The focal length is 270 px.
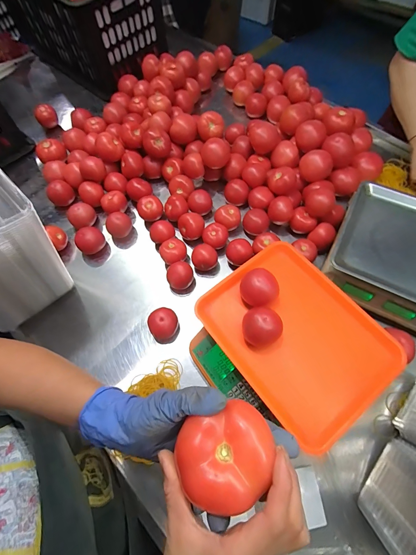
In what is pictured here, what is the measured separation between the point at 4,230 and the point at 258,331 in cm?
38.7

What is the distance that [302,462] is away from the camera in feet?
1.54

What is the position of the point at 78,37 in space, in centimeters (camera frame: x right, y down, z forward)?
(-39.7, -73.6, 82.1)

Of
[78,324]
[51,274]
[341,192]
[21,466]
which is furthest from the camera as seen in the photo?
[341,192]

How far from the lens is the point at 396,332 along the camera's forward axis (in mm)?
515

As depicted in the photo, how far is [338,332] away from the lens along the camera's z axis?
0.47 m

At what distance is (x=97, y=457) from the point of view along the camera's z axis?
39.2cm

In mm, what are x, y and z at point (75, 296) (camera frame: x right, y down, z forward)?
(-310, 44, 627)

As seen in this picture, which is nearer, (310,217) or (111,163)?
(310,217)

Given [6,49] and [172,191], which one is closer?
[172,191]

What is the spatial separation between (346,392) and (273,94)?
824 millimetres

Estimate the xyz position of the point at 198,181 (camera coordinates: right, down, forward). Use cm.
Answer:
(-2.8, -29.1, 80.9)

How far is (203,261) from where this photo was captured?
23.95 inches

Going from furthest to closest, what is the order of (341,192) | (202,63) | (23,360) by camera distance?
(202,63), (341,192), (23,360)

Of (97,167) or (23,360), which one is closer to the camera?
(23,360)

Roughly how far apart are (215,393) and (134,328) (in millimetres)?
417

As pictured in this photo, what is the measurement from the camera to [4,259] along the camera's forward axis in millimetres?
383

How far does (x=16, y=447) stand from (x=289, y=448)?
8.83 inches

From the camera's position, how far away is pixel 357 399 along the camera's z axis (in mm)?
410

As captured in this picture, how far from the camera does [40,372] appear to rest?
1.017 feet

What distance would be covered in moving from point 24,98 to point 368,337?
55.17 inches

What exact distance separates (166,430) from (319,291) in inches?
14.80

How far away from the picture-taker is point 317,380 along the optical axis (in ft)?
1.45
